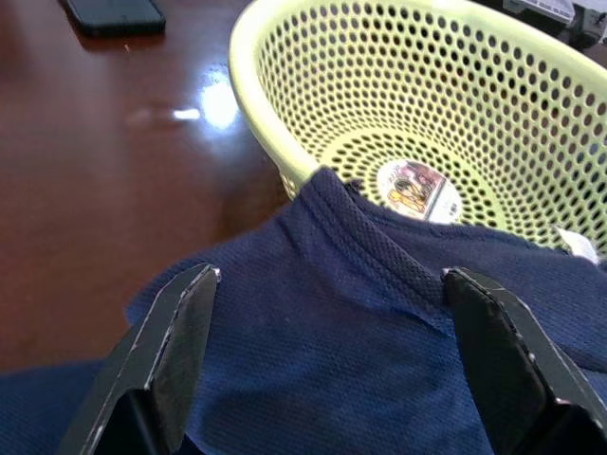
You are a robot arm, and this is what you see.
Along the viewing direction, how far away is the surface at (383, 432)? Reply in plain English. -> The z-distance from the camera to the surface at (383, 432) is 4.0 in.
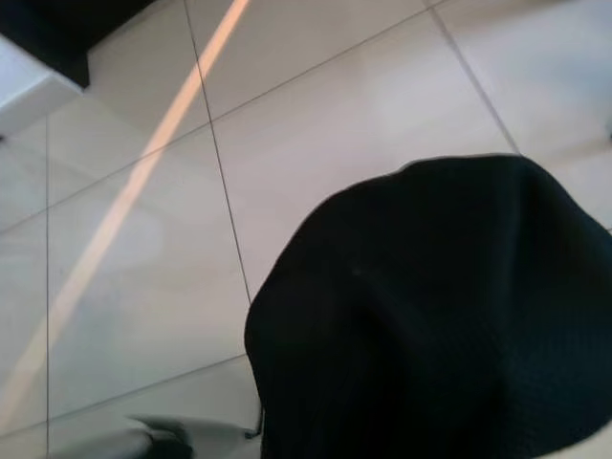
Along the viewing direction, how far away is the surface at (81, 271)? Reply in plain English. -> The z-distance from the camera to the surface at (81, 271) is 40.8 in.
